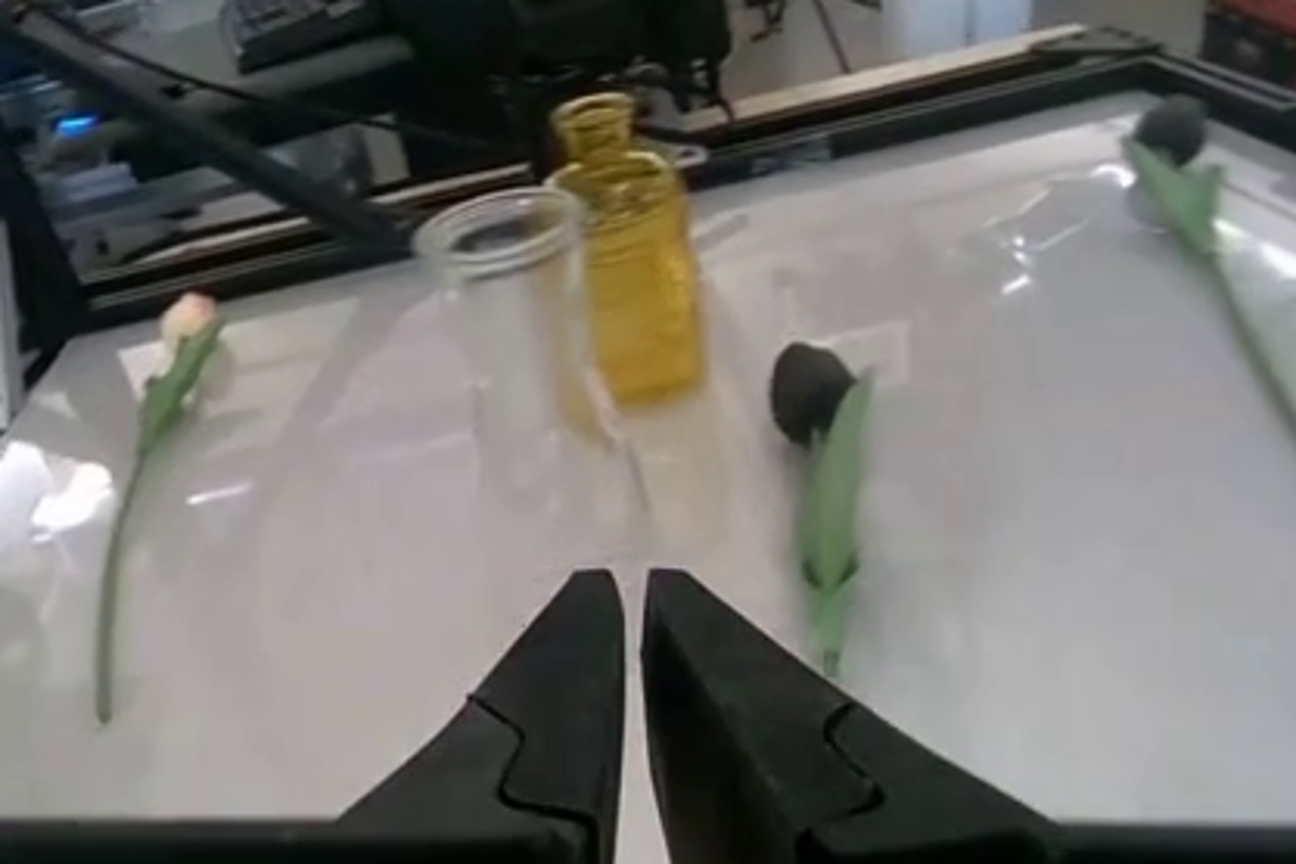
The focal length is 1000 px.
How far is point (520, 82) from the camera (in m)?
0.617
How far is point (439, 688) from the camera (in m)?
0.338
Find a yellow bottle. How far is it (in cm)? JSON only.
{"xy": [632, 250], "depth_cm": 42.0}
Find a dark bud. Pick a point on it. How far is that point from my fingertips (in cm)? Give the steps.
Where the fingertips would meet: at (635, 614), depth ≈ 10.9 cm
Dark bud: at (812, 393), depth ≈ 38.3 cm
Forward = object depth − fingertip depth = 38.3 − 10.9 = 27.4 cm
Right of the fingertips ≈ 9.4 cm
Down from the fingertips ≈ -3.8 cm
Distance = √(forward² + right² + down²) = √(27.4² + 9.4² + (-3.8)²) = 29.2 cm
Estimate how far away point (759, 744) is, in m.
0.067
